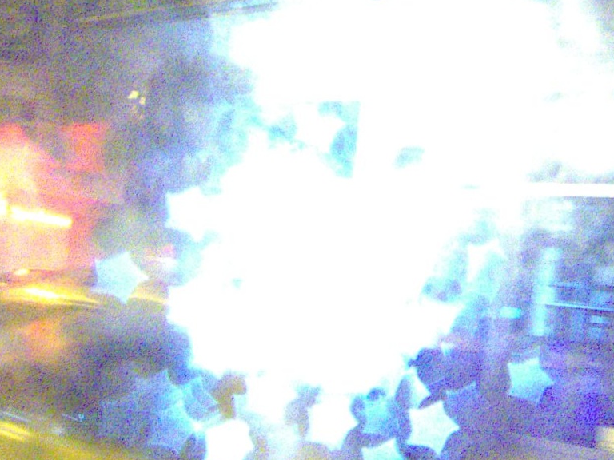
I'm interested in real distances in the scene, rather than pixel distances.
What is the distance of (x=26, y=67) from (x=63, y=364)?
4.03 m

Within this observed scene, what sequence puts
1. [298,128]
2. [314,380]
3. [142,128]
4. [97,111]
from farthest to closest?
[142,128], [97,111], [298,128], [314,380]

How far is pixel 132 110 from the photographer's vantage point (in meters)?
25.5

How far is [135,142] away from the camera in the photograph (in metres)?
29.2

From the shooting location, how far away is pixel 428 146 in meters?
7.85

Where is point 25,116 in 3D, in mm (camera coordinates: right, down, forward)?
(-1956, -742, 6142)

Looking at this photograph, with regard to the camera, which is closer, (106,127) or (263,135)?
(263,135)

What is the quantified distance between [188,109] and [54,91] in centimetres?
372

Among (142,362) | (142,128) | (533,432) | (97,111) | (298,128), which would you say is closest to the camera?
(142,362)

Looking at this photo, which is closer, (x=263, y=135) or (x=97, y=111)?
(x=263, y=135)

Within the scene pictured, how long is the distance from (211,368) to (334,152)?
652 cm

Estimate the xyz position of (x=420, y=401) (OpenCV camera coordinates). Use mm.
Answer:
(326, 472, 2202)

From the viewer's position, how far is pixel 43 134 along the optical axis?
6.17m

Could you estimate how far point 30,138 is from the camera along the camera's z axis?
615 centimetres

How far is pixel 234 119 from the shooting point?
9.49m

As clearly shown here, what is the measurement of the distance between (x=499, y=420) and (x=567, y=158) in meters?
4.76

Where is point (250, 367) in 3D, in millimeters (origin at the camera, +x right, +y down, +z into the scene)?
(-142, 349, 2075)

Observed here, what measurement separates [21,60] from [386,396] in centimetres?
476

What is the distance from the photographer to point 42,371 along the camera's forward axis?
263 cm

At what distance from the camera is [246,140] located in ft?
31.0

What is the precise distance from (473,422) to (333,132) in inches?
256

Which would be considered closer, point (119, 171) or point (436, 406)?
point (436, 406)

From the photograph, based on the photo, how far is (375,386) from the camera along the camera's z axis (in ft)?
7.05
